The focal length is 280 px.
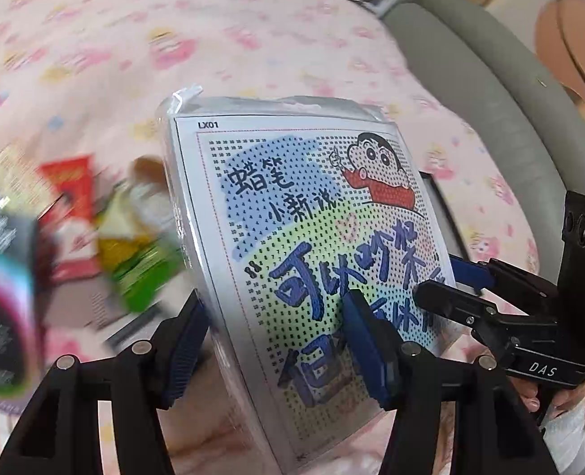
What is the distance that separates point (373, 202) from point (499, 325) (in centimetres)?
9.8

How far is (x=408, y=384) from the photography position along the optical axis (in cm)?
6.6

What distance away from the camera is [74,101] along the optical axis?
22.3 cm

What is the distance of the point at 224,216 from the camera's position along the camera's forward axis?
0.349 ft

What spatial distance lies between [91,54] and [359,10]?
1022mm

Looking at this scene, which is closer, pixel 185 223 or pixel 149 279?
pixel 185 223

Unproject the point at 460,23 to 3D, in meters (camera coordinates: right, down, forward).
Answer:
(0.718, -0.857, 0.711)

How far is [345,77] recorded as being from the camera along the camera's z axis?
577 mm

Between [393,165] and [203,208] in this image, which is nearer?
[203,208]

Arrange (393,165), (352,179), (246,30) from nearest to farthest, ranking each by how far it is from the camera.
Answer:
1. (352,179)
2. (393,165)
3. (246,30)

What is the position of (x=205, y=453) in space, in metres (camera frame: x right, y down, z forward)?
(-0.072, 0.191, 0.178)

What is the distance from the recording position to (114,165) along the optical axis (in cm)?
25.6

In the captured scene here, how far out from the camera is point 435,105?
0.594 meters

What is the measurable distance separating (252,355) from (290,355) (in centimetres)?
1.7

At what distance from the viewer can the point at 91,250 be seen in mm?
200

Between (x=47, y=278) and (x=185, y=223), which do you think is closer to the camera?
(x=185, y=223)

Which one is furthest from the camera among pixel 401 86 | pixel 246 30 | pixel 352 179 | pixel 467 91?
pixel 467 91

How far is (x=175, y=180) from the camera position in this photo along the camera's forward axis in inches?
3.97

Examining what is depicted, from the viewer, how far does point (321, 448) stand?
10.3 cm

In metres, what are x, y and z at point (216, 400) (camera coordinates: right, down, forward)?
(-0.064, 0.144, 0.204)

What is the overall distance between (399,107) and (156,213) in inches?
22.03

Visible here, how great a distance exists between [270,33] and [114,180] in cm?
49.0

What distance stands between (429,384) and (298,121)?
5.11 inches
